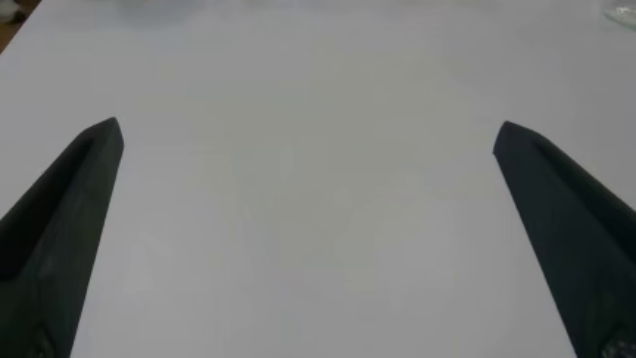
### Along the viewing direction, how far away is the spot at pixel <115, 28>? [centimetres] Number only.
42.5

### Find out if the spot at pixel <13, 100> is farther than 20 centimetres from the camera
yes

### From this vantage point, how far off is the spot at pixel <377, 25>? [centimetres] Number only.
44.8

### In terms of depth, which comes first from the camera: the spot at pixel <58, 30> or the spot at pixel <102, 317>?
spot at pixel <102, 317>

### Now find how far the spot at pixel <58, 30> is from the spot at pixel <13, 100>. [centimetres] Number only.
11.0

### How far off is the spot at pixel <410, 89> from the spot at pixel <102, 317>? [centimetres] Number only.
27.2

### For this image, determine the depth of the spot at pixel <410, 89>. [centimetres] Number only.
38.0

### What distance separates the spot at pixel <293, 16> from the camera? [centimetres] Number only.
45.3

